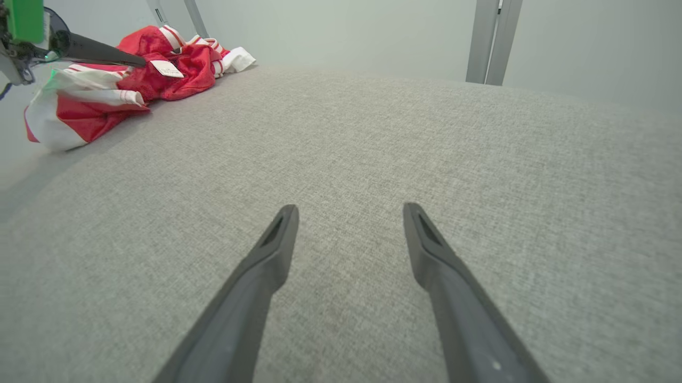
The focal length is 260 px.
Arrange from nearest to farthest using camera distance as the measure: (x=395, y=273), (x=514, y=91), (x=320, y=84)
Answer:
(x=395, y=273) < (x=514, y=91) < (x=320, y=84)

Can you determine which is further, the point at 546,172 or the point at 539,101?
the point at 539,101

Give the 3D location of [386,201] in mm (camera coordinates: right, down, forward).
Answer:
(24, 6, 140)

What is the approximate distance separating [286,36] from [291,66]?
48.6 centimetres

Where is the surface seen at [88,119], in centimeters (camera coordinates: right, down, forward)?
(-27.8, -7.9, 27.8)

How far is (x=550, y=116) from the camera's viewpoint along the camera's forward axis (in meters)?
0.19

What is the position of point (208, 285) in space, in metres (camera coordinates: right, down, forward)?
(-0.061, 0.044, 0.120)

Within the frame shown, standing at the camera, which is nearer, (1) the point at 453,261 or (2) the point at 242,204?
(1) the point at 453,261

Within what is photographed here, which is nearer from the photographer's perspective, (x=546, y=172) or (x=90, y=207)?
(x=546, y=172)

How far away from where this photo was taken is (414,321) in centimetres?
9.5

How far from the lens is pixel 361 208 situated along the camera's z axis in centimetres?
13.9

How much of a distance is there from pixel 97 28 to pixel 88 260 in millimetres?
817

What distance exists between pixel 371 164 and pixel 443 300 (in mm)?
106

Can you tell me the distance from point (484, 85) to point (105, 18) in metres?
0.91

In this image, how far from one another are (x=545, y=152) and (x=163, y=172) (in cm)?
26.3

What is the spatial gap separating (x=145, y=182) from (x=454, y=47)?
0.58m

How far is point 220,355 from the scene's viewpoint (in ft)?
0.18

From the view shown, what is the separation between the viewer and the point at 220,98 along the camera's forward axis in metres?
0.31

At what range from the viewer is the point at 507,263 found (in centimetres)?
10.5

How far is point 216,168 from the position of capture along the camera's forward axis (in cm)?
19.1

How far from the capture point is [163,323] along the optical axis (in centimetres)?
11.1

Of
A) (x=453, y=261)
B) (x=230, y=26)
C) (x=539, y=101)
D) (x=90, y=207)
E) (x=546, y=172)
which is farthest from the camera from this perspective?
(x=230, y=26)

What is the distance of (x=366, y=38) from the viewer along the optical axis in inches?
24.91
